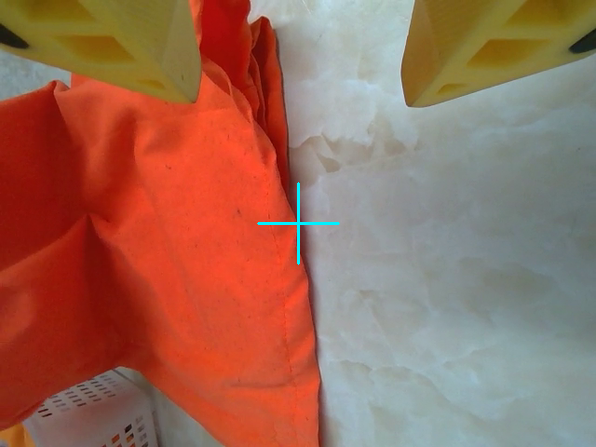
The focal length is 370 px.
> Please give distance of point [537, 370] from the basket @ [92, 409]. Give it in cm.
37.1
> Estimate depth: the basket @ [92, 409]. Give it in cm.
34.1
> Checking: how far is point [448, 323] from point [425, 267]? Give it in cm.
2.7
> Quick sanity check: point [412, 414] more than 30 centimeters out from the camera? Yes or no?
No.
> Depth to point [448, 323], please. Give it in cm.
16.7
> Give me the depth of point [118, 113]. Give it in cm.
25.6
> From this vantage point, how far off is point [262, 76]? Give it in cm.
20.1
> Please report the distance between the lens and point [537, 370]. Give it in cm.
14.7
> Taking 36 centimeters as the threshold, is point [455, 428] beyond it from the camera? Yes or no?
No.
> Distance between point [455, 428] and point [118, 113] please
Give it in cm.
28.1
